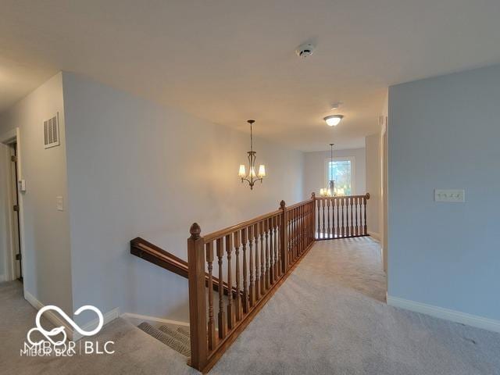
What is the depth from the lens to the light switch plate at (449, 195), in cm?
208.2
